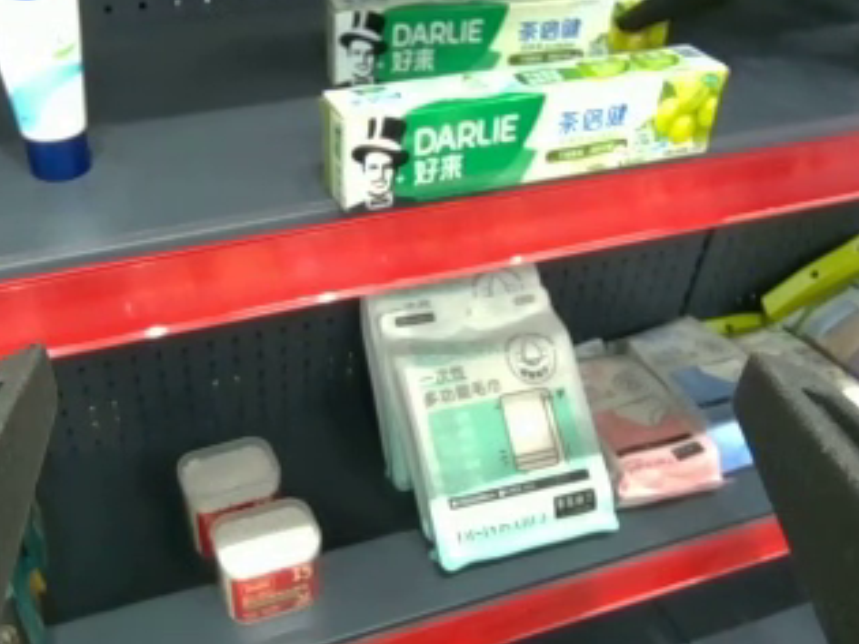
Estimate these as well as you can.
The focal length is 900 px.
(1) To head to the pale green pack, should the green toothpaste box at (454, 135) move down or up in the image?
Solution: down
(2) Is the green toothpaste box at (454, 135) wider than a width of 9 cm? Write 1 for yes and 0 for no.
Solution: 0
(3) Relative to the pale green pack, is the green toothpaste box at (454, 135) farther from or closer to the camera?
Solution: closer
